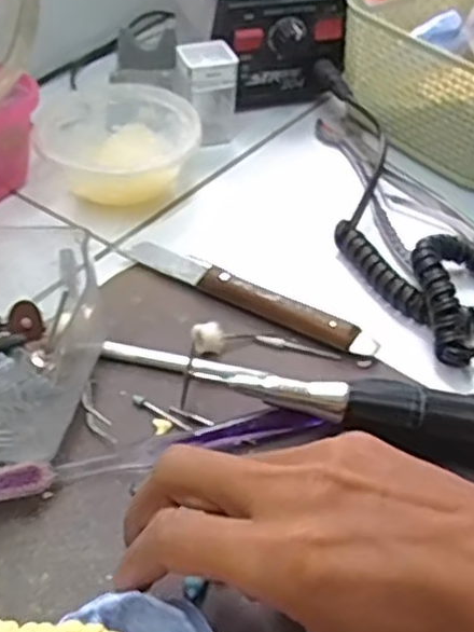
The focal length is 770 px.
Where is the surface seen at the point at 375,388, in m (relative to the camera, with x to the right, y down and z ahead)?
(0.060, 0.032, 0.341)

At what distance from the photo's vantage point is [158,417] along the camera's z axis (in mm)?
358

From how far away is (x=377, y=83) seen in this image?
524 mm

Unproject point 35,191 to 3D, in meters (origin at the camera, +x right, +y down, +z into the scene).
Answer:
(-0.132, -0.081, 0.492)

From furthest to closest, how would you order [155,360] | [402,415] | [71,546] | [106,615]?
[155,360] > [402,415] > [71,546] > [106,615]

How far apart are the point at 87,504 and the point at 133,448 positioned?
3.4 centimetres

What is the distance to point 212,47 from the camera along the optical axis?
1.717ft

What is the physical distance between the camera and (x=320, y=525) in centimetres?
23.2

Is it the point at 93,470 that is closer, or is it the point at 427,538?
the point at 427,538

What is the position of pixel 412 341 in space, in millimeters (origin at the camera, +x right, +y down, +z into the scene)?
(93, 13, 418)

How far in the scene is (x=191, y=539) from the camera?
0.24 m

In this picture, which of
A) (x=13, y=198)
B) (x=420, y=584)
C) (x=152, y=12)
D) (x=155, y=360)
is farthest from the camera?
(x=152, y=12)

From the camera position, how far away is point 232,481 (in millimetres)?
253

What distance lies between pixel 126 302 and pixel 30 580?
0.540 feet

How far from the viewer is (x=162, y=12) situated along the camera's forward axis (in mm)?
674

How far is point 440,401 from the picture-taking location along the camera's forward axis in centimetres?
34.0

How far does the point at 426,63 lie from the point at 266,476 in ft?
1.08

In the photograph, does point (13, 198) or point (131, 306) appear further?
point (13, 198)

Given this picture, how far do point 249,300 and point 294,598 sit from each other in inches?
8.09

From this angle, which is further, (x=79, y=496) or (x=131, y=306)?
(x=131, y=306)

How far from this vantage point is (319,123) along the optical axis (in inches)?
21.83

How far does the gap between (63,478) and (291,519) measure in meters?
0.13

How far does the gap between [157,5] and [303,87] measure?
0.21m
